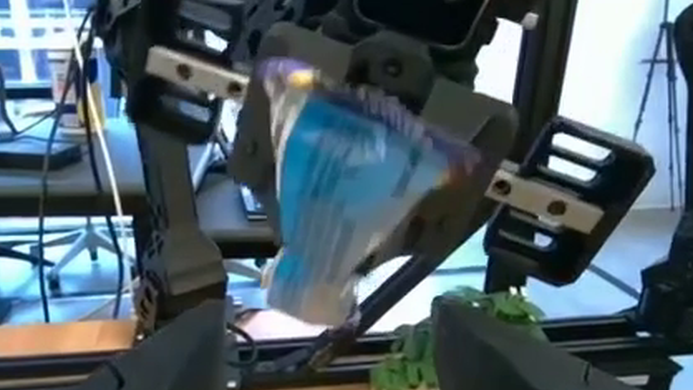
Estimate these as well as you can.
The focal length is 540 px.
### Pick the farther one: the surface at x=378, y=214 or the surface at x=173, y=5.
The surface at x=173, y=5.

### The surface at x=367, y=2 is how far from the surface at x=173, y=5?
Approximately 7.2 cm.

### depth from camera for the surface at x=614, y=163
Approximately 20.4 cm.

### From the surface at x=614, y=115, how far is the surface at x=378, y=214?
Approximately 379.9 cm.

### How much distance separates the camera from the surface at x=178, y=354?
Approximately 7.7 cm.

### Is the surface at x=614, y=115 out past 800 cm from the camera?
No.

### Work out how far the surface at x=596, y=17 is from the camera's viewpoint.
Approximately 339.6 cm.

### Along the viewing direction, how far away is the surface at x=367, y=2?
Approximately 19.9 cm.

